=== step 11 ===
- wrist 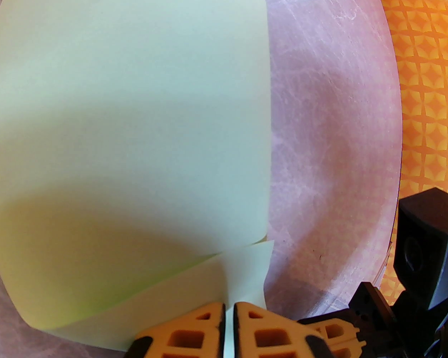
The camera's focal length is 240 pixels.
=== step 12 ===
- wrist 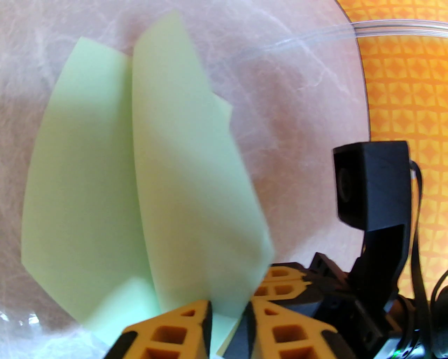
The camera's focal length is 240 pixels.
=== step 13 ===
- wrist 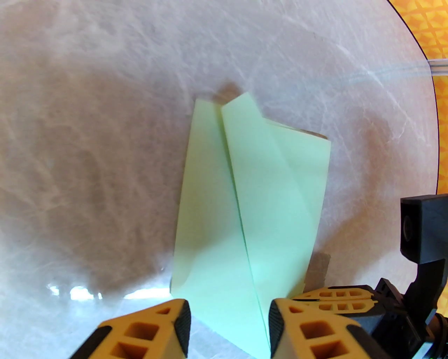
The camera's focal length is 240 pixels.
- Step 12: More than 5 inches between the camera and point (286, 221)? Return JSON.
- {"value": true}
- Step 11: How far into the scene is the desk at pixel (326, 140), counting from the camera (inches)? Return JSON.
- {"value_in": 5.1}
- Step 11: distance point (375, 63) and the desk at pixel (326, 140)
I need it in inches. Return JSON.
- {"value_in": 7.3}
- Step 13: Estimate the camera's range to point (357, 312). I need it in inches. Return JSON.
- {"value_in": 4.4}
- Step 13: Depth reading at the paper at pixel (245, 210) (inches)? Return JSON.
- {"value_in": 4.9}
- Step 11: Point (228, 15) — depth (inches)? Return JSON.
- {"value_in": 2.8}
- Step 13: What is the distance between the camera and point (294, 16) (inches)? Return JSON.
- {"value_in": 4.9}
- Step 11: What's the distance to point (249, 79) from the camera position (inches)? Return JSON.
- {"value_in": 3.3}
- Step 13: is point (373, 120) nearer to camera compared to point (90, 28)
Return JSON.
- {"value": false}
